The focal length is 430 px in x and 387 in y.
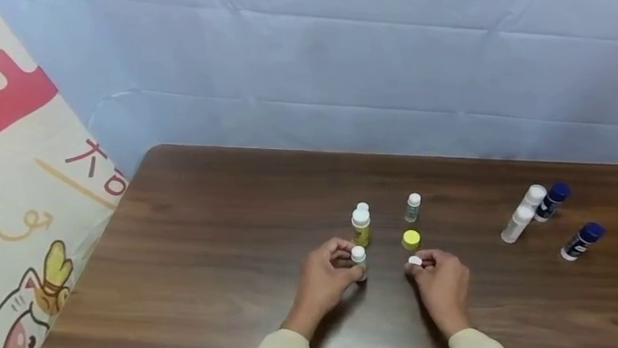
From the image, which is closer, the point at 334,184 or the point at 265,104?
the point at 265,104

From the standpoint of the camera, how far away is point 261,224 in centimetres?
80.5

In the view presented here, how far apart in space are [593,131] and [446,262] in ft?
1.278

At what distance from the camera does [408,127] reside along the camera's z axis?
75.6 centimetres

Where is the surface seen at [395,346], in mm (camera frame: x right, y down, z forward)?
(123, 263, 619)

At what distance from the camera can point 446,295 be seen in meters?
0.547

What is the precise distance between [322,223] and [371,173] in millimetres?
168

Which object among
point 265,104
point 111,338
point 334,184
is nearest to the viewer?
point 111,338

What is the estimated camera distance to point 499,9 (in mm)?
491

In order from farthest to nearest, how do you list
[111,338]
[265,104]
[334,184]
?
[334,184], [265,104], [111,338]

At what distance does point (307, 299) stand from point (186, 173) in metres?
0.460

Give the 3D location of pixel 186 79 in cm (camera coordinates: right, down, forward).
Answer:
(-20.3, -17.7, 72.8)

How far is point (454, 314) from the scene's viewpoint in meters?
0.533

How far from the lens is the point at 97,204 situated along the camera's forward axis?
0.804m

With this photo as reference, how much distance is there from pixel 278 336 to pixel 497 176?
531 mm

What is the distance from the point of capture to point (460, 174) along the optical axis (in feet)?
2.738

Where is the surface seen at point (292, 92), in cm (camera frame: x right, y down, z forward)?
(-2.8, -15.3, 71.4)

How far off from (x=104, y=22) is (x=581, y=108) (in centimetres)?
74.7

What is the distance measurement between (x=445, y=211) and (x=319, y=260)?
283 mm

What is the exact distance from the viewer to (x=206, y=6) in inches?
22.12

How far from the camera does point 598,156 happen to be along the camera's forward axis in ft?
2.505
